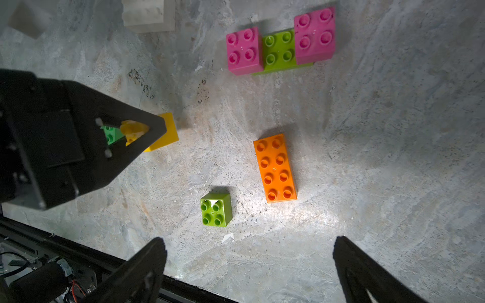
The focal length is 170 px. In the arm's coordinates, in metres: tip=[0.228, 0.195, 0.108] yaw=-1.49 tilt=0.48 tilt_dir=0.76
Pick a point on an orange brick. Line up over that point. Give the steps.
Orange brick: pixel (274, 168)
Spot straight below the gripper: (274, 193)
Gap right in the picture ~ -0.001 m
Gap up in the picture ~ 0.024 m
Picture right, in the arm's axes = (cos(yaw), sin(yaw)) = (cos(-1.49), sin(-1.49)) = (0.081, -0.997)
Picture up, in the arm's axes = (-sin(yaw), cos(yaw)) = (0.997, 0.081)
Move = gap right * picture right + gap up * picture up = -0.001 * (0.081, -0.997) + 0.024 * (0.997, 0.081) = (0.024, 0.003) m
Goal = tip + move = (0.228, 0.195) + (0.024, 0.003) = (0.252, 0.198) m
Distance to move = sqrt(0.024**2 + 0.003**2) = 0.024 m
Lined up to begin with (within 0.02 m)? 0.024 >= 0.02, so no
